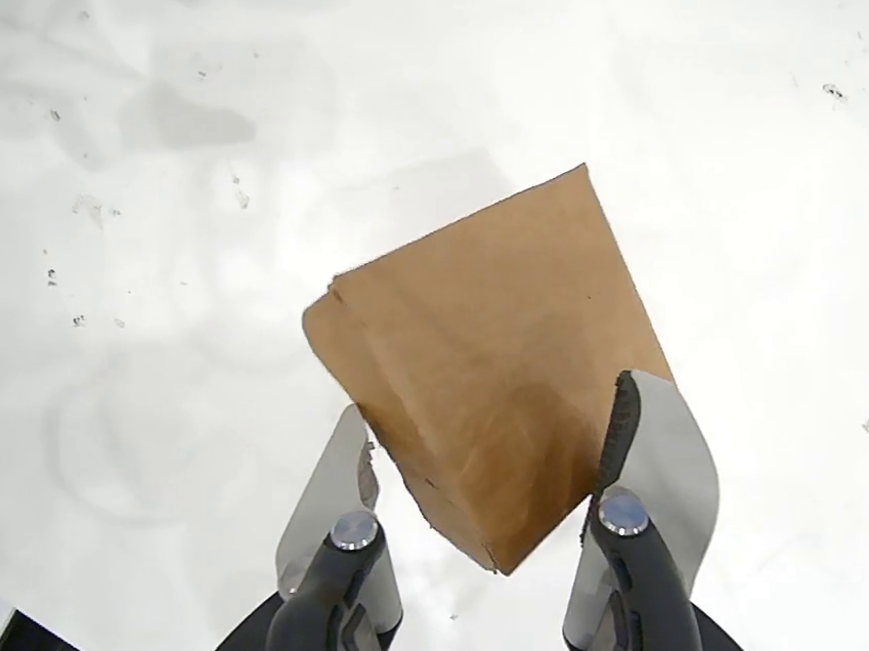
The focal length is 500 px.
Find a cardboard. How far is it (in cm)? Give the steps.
Pixel: (481, 349)
Edge pixels: (437, 231), (566, 513)
Size in pixels = sqrt((566 - 437)**2 + (513 - 231)**2) = 310 px
True size ~ 7.5 cm
Depth = focal length * true size / size in pixels = 500 * 7.5 / 310 = 12.1 cm
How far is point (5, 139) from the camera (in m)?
0.19
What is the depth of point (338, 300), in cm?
10.5
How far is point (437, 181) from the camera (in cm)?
21.0
